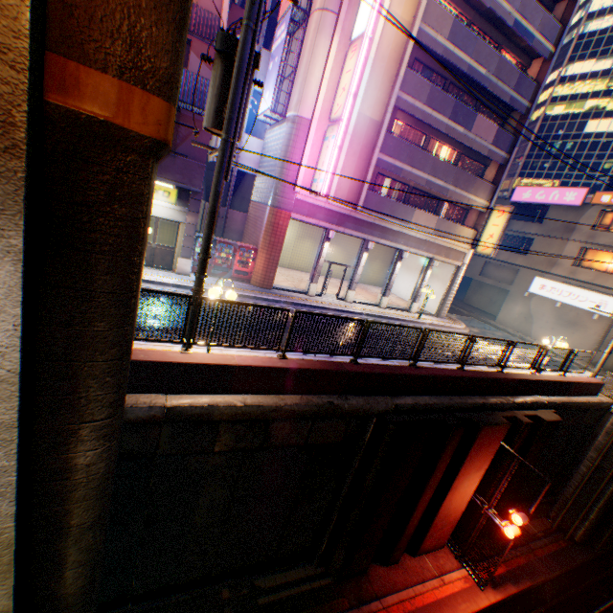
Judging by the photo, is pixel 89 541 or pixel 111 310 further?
pixel 89 541

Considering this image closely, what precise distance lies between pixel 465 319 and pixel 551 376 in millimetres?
15890

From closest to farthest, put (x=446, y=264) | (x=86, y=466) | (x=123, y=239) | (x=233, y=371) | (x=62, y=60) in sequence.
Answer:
(x=62, y=60)
(x=123, y=239)
(x=86, y=466)
(x=233, y=371)
(x=446, y=264)

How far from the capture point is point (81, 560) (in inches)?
165

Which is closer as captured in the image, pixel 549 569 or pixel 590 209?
pixel 549 569

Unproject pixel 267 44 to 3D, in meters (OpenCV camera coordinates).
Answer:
(-2.70, -18.26, 21.36)

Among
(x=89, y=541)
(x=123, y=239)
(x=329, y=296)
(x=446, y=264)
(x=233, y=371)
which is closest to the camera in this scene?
(x=123, y=239)

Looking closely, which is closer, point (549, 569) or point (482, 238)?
point (549, 569)

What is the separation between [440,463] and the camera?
9.67 meters

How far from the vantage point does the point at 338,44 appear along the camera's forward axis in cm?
1466

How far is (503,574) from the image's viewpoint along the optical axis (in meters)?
11.7

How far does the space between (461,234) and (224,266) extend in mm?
16441

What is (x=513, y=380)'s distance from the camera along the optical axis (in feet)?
38.0

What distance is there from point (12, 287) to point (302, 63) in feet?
56.8

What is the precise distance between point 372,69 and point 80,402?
18.9 m

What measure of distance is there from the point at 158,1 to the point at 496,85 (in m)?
23.1

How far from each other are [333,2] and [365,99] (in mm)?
4094

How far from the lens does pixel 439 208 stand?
22.0m

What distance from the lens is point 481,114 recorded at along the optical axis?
20.7 meters

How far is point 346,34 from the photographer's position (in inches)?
576

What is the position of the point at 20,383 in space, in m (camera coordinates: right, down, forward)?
(-2.57, 0.69, 2.76)

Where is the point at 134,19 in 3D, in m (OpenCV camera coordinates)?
(-1.37, -2.28, 2.44)

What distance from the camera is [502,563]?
1213 cm
